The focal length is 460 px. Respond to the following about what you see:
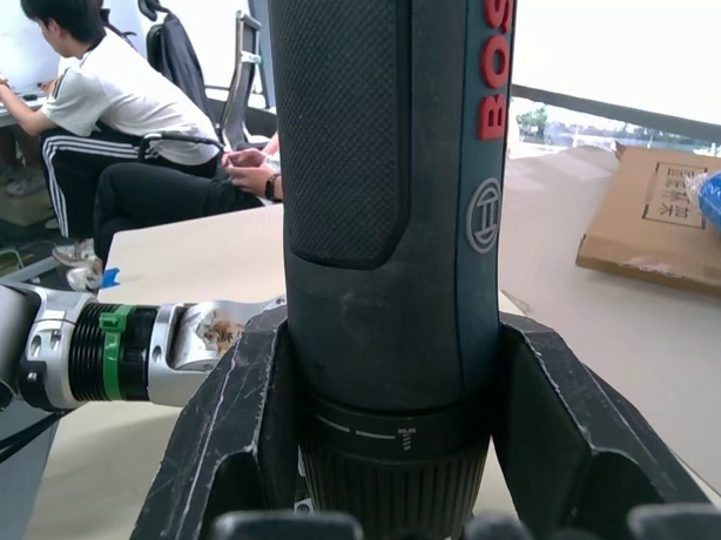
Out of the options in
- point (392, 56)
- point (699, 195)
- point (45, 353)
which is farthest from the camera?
point (699, 195)

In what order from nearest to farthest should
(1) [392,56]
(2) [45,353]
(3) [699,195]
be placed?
1. (1) [392,56]
2. (2) [45,353]
3. (3) [699,195]

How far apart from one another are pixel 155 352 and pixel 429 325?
237 millimetres

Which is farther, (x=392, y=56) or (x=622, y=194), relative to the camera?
(x=622, y=194)

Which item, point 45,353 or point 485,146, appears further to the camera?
point 45,353

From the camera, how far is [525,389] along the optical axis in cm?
7.2

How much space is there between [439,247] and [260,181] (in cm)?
105.7

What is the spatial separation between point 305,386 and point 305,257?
24 mm

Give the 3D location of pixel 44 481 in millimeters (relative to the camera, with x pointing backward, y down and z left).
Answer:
(-305, 142, 212)

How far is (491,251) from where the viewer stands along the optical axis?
0.072m

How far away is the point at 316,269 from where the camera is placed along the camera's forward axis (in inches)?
2.79

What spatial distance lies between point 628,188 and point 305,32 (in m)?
0.667

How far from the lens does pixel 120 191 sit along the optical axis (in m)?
1.101

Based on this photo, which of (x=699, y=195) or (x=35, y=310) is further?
(x=699, y=195)

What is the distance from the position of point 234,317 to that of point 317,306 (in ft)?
0.740

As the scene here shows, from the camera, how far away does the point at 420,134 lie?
0.060m

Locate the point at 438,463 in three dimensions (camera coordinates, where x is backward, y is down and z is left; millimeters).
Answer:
(-78, 33, -13)

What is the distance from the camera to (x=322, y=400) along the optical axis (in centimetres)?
7.8

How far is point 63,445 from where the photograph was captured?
330 mm

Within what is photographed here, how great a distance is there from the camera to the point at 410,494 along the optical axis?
8.0 cm

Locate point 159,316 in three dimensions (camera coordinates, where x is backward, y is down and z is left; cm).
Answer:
(-27.4, 2.8, 12.0)

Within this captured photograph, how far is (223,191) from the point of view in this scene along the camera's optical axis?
3.584 ft

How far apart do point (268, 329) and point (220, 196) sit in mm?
1077
